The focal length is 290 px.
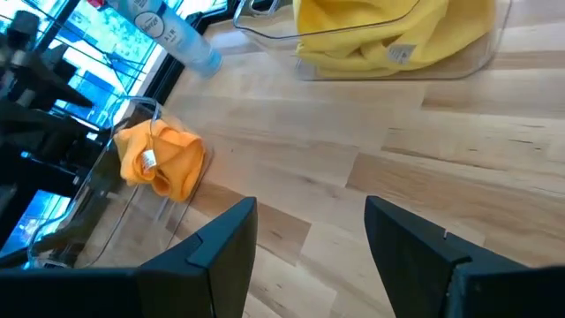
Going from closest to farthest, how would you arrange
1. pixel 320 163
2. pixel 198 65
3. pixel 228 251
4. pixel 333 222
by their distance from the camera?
pixel 228 251, pixel 333 222, pixel 320 163, pixel 198 65

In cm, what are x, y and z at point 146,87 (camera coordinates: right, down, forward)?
(-32.5, -16.8, 65.6)

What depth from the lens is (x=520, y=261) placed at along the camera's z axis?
0.608 ft

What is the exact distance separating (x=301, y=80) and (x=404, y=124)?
16.2cm

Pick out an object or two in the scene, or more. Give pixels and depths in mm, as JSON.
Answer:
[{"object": "orange towel", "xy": [163, 159], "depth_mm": 363}]

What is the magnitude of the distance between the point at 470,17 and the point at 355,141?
15.1cm

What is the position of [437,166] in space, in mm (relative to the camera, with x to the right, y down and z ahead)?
(126, 5, 240)

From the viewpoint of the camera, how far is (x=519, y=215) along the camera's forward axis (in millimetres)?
195

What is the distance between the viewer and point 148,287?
0.122 feet

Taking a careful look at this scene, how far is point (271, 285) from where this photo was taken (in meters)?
0.28

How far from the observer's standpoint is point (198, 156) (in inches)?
16.26

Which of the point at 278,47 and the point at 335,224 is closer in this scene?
the point at 335,224

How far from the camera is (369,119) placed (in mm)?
297

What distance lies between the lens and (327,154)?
0.31m

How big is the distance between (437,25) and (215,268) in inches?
11.70

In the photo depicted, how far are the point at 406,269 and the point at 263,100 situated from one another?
364mm

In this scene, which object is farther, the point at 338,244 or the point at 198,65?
the point at 198,65

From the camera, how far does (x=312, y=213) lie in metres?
0.29
